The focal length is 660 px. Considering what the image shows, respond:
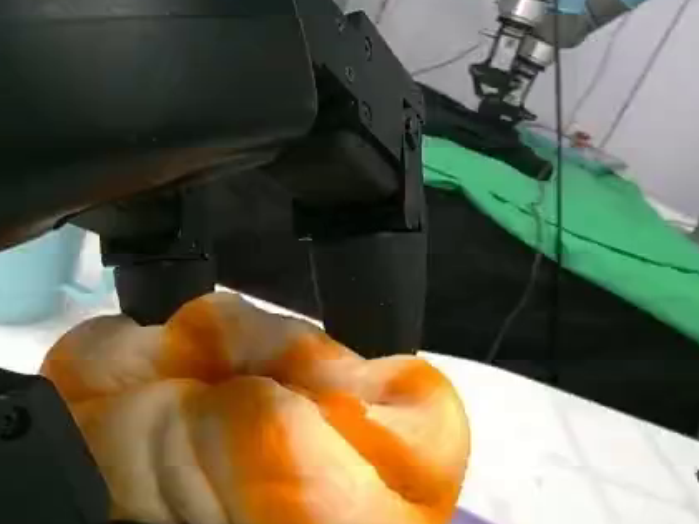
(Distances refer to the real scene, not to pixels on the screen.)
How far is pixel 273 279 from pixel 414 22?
4.737 feet

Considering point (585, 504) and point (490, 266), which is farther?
point (490, 266)

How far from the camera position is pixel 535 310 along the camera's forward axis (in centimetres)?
74.0

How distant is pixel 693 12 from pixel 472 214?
1.583 meters

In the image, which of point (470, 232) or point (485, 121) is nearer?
point (470, 232)

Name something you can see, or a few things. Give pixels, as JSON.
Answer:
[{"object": "bread", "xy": [269, 458]}]

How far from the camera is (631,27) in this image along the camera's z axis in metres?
1.919

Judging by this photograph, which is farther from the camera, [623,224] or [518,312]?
[623,224]

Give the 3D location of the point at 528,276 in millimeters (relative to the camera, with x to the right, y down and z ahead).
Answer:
(196, 16, 726)

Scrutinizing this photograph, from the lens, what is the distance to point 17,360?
1.082 feet

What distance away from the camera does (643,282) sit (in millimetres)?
732

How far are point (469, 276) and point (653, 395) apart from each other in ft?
0.896

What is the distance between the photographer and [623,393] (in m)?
0.771

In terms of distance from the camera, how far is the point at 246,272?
684mm

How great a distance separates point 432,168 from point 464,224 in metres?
0.070

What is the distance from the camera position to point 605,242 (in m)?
0.759

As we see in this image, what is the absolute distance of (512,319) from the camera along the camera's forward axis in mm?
742

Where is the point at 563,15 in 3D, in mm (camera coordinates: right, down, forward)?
(371, -429, 1177)
